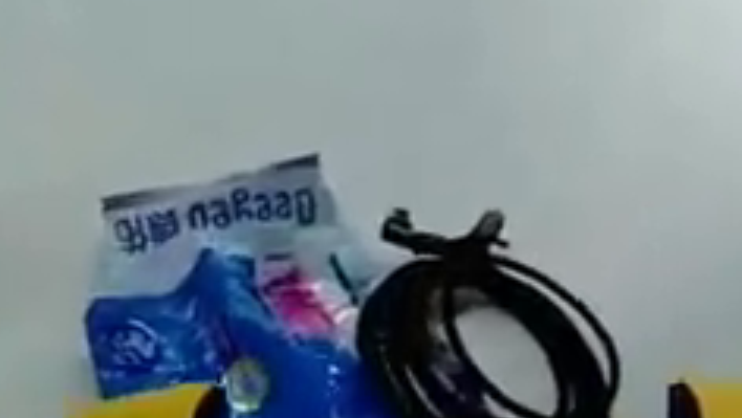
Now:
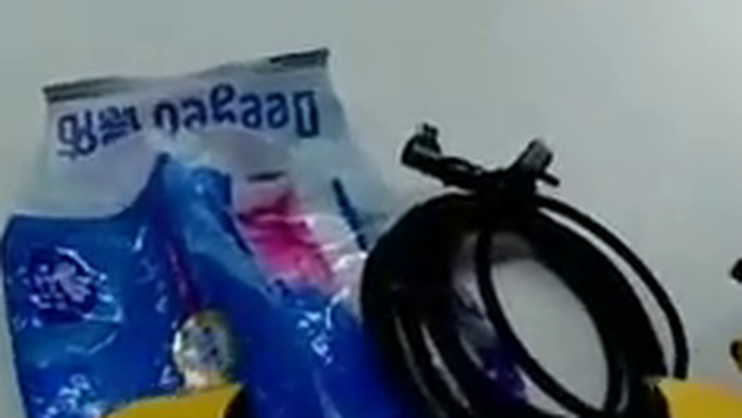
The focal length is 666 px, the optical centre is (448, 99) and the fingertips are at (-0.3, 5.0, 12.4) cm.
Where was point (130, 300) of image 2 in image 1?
[186, 354]
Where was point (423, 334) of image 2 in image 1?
[404, 367]
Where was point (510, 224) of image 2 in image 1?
[470, 280]
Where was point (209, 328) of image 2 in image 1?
[247, 370]
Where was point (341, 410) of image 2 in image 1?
out of view
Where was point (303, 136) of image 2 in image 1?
[304, 224]
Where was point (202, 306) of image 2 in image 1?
[241, 355]
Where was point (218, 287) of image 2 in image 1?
[251, 340]
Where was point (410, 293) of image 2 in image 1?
[393, 337]
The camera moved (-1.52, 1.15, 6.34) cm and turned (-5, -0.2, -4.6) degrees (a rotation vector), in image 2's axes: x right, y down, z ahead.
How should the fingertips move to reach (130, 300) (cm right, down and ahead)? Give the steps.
Same point in image 1: (186, 354)
Lens distortion: significant, but it mostly cancels in the depth
Corrected for the turn = (186, 354) rotated by (5, 0.2, 4.6) degrees = (179, 268)
Disparity in x = 179 - 130 = 49 px
Pixels from centre = 179 - 448 = -269 px
Depth = (focal length * move right - pixels from centre * move ahead) / disparity = (666 * (-1.52) - (-269) * 6.34) / 49 = (-1012.32 - (-1705.46)) / 49 = 693.14 / 49 = 14.1 cm
Right of the camera ~ -7.6 cm
Down from the camera ~ 4.8 cm
Offset = (right, down, depth) - fingertips = (-7.6, 4.8, 14.1) - (-0.3, 5.0, 12.4) = (-7.3, -0.2, 1.7) cm
Would the fingertips close on that exact spot? no
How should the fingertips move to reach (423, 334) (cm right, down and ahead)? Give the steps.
Same point in image 1: (404, 367)
Lens distortion: too large to triangulate
Depth ~ 16.9 cm
Right of the camera ~ -0.7 cm
Down from the camera ~ 6.2 cm
Offset = (right, down, depth) - fingertips = (-0.7, 6.2, 16.9) - (-0.3, 5.0, 12.4) = (-0.4, 1.2, 4.5) cm
Would the fingertips close on that exact spot? no
